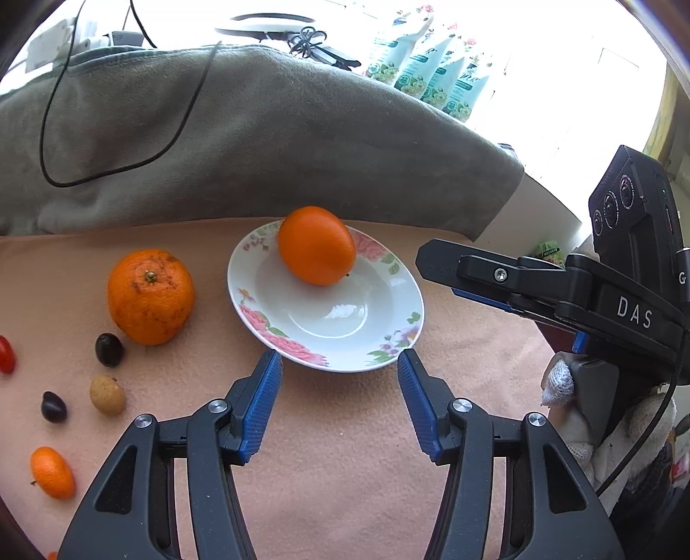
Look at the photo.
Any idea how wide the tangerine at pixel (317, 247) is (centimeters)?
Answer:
7.2 cm.
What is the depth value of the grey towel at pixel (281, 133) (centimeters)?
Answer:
20.2 cm.
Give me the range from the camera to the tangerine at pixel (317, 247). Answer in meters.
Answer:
0.212 m.
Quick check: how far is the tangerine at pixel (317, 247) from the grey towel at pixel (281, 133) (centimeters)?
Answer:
11.0 cm.
